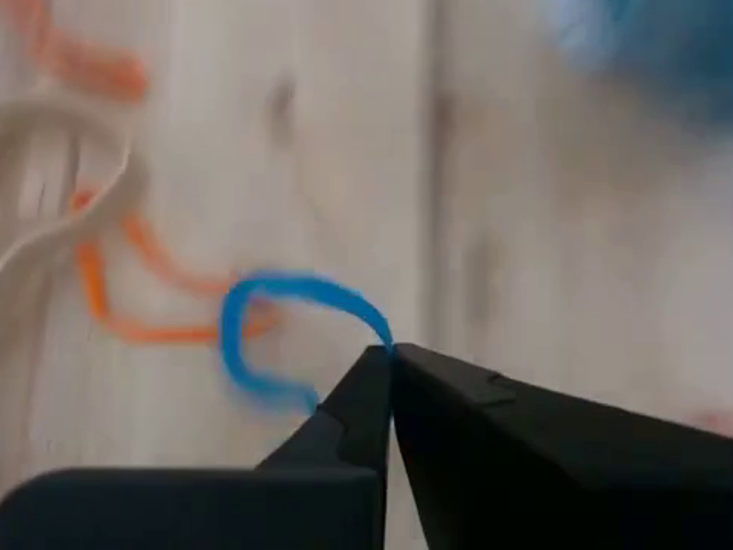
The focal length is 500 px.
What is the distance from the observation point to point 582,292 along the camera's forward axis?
6.79 inches

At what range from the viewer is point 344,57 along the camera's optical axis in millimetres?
177

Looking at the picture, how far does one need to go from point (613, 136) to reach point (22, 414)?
0.717 feet

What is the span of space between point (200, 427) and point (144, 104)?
108mm

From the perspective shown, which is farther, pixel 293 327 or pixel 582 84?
pixel 582 84

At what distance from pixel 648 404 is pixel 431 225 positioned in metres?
0.094

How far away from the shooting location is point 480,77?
0.183 meters

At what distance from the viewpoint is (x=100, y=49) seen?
165 millimetres

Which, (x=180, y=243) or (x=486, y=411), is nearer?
(x=486, y=411)

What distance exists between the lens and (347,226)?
0.166 m

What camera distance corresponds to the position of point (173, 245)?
15.6cm

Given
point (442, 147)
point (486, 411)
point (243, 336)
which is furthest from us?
point (442, 147)

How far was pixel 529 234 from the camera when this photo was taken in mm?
174

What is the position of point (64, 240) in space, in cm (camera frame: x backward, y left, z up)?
(-15.1, 9.5, 1.1)

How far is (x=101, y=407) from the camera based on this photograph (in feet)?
0.472

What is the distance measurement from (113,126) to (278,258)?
0.071 m

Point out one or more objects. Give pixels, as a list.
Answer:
- thin blue rubber band (283,330)

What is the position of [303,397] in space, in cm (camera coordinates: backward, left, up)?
(-15.3, 2.0, -3.8)
